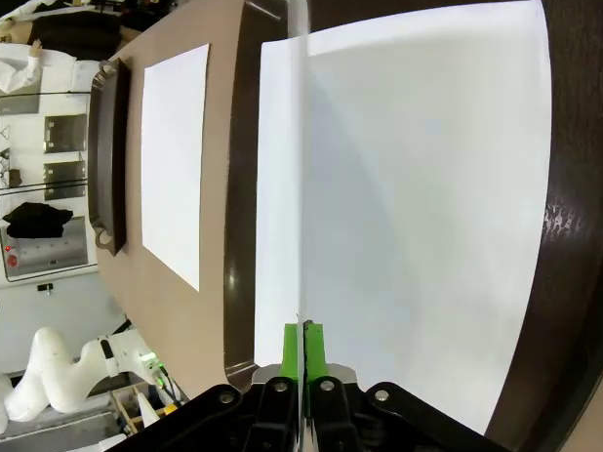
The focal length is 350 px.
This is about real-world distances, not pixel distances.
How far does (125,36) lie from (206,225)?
6.839 ft

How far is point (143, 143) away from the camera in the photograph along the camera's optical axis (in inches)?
20.42

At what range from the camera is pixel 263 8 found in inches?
9.88

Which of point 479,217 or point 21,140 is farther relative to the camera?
point 21,140

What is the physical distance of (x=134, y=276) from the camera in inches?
25.09

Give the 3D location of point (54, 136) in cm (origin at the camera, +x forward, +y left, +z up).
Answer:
(338.1, 293.8, 109.8)

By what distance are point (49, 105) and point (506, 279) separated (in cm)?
455.6

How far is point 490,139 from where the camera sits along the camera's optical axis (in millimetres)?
158

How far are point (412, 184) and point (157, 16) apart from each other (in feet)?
10.244

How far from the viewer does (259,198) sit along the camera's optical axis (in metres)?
0.297

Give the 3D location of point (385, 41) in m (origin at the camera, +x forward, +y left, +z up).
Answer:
(0.194, -0.052, 0.115)

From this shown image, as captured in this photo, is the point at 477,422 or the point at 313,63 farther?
the point at 313,63

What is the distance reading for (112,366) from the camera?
819mm

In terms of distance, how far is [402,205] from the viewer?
202 mm

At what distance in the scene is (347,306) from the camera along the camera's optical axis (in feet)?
0.791

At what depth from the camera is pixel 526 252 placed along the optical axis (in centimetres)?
14.9

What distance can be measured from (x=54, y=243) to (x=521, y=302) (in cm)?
487.4

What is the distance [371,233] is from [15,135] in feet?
14.726

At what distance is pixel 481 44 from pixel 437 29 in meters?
0.028

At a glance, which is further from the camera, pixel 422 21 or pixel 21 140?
pixel 21 140

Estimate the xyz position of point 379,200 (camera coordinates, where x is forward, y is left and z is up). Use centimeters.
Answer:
(21.3, -4.8, 1.6)

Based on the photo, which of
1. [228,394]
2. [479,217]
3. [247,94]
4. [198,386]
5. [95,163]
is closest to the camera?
[228,394]

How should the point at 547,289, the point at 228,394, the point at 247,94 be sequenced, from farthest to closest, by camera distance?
the point at 247,94 > the point at 547,289 > the point at 228,394
